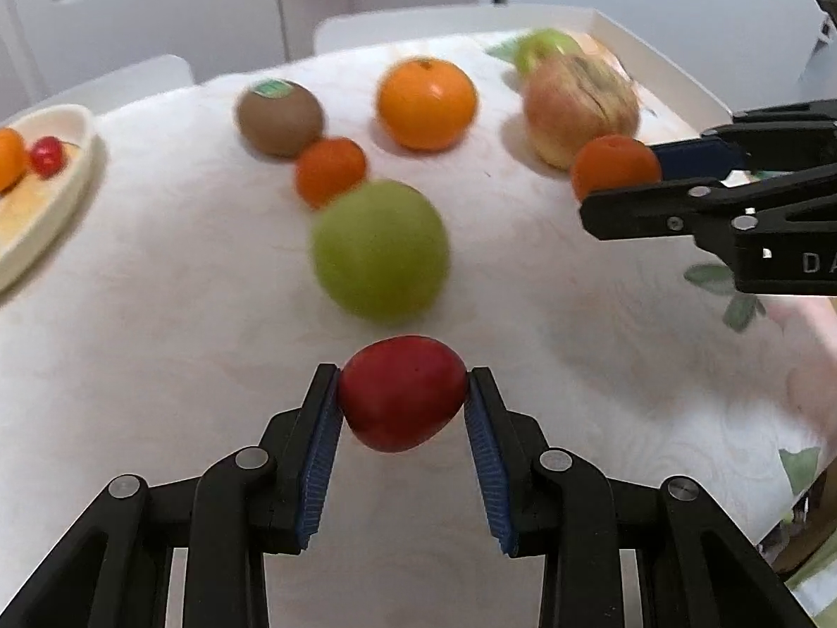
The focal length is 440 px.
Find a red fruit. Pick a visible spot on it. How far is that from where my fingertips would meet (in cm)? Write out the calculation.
Where the fingertips would meet: pixel (404, 381), depth ≈ 13.1 cm
Red fruit: pixel (401, 388), depth ≈ 10.6 cm
Ahead = object depth - fingertip depth = 10.6 - 13.1 = -2.5 cm
Right of the fingertips ≈ -0.1 cm
Down from the fingertips ≈ -0.5 cm
Total distance = sqrt(ahead^2 + right^2 + down^2) = sqrt((-2.5)^2 + (-0.1)^2 + (-0.5)^2) = 2.6 cm
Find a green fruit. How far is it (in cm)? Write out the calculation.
Pixel: (378, 242)
Edges: (356, 187), (405, 317)
Apparent span = sqrt((405 - 356)^2 + (317 - 187)^2) = 139 px
True span ≈ 5.1 cm
Distance from the camera = focal length * true span / apparent span = 440 * 5.1 / 139 = 16.1 cm
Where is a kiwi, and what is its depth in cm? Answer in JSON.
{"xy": [280, 118], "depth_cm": 22.3}
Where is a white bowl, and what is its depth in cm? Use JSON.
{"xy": [69, 120], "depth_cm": 24.8}
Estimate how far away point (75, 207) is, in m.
0.223
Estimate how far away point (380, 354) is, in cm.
11.2
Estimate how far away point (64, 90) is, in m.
0.880
